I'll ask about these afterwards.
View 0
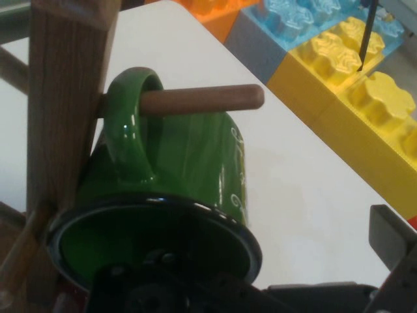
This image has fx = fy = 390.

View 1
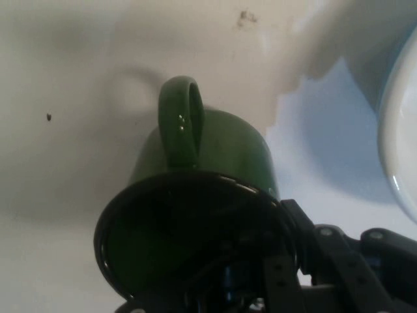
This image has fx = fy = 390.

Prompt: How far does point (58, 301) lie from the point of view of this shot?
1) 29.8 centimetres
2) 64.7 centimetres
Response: 1

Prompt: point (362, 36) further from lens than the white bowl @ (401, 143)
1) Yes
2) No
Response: 1

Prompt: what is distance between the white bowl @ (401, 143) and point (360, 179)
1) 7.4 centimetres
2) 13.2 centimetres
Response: 1

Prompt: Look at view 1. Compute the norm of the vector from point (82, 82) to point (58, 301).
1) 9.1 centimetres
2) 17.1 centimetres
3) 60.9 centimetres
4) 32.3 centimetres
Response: 2

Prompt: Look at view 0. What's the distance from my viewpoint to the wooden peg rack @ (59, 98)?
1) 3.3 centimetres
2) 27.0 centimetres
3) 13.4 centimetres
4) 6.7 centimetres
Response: 3

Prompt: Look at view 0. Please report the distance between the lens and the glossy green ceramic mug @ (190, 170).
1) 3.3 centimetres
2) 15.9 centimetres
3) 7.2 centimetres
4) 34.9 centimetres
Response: 2

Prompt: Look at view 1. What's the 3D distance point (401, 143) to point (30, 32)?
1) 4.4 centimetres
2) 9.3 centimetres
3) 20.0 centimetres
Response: 3

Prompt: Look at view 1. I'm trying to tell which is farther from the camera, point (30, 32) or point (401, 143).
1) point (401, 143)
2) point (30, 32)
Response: 2

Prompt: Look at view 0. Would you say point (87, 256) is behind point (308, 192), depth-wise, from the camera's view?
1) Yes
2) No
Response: 2

